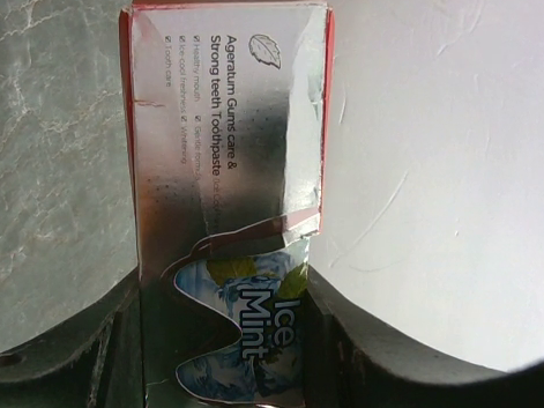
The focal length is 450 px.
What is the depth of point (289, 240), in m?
0.11
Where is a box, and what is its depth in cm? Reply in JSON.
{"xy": [228, 45], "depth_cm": 10.3}
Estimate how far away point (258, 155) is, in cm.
10.8
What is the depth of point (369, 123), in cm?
67.7
